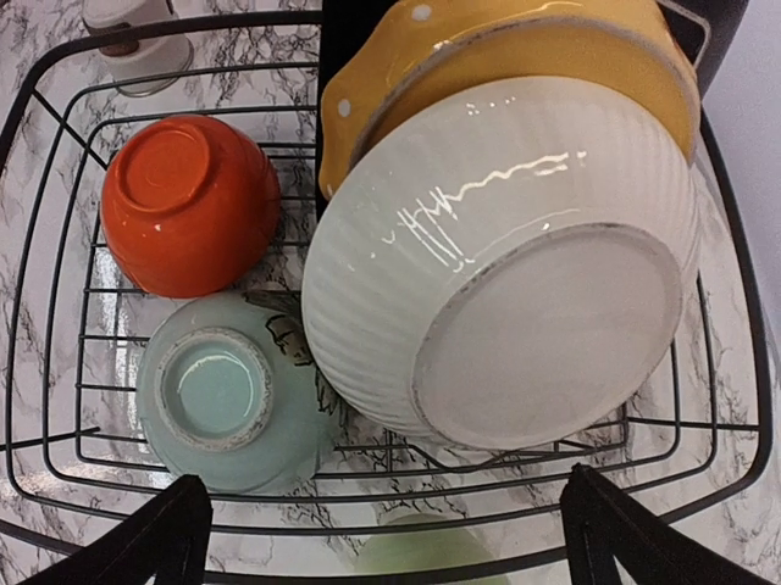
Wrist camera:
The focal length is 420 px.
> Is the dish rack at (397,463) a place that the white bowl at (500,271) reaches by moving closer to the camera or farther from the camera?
farther
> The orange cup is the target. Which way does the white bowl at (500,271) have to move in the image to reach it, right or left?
left
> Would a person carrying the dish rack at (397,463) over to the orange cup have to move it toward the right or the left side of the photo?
left
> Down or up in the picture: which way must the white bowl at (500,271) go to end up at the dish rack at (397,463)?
down
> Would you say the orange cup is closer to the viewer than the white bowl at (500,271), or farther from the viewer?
farther
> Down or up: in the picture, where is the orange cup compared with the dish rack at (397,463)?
up
